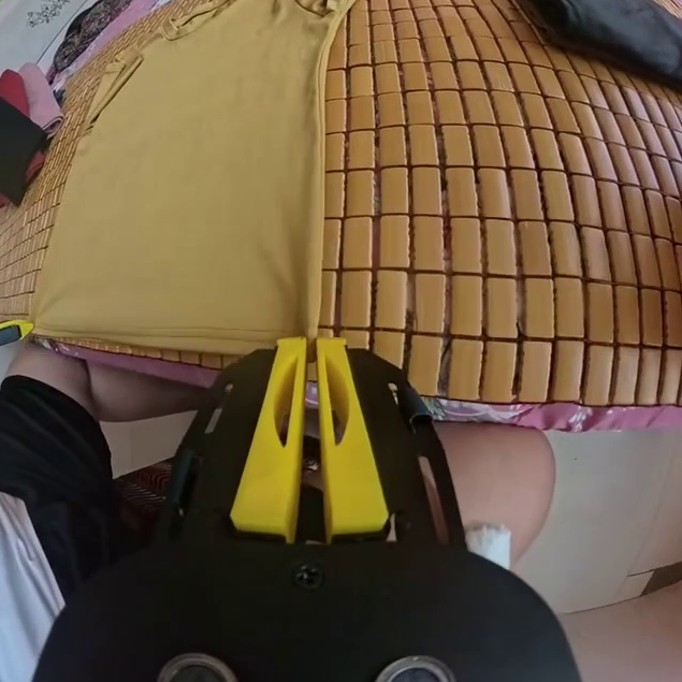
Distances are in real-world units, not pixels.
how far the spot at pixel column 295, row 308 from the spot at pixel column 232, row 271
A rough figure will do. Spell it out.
two inches
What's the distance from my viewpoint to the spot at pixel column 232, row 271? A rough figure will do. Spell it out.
eight inches
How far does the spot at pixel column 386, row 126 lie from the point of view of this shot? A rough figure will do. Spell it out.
seven inches
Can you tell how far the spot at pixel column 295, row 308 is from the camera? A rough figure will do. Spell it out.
eight inches
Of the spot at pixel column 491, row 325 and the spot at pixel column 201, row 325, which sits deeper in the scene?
the spot at pixel column 201, row 325
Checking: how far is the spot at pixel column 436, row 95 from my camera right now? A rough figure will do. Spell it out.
seven inches
